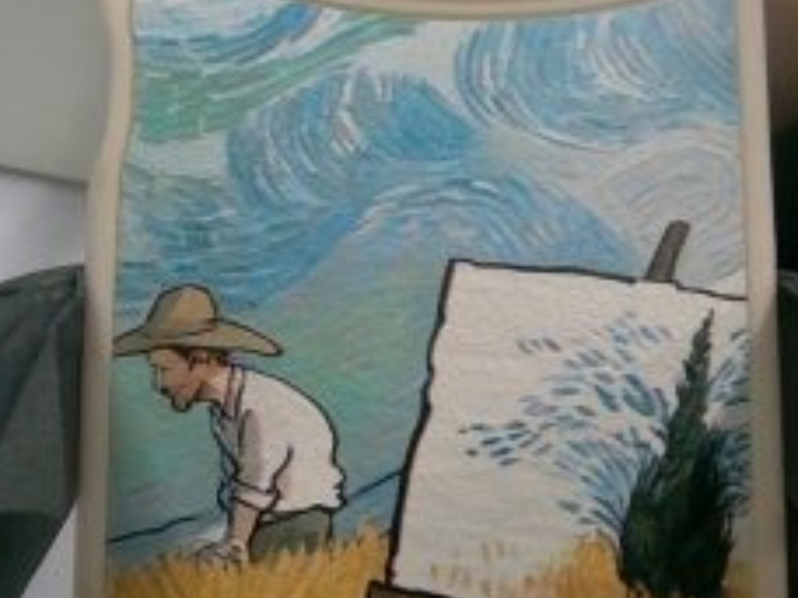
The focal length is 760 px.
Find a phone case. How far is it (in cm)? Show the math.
Location: (432, 529)
Edge pixels: (89, 354), (775, 354)
Span in pixels = 775 - 89 = 686 px
Physical span: about 7.7 cm
Depth = focal length * physical span / span in pixels = 760 * 7.7 / 686 = 8.5 cm
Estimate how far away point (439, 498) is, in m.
0.082
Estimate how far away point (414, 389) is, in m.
0.081
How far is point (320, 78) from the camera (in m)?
0.083
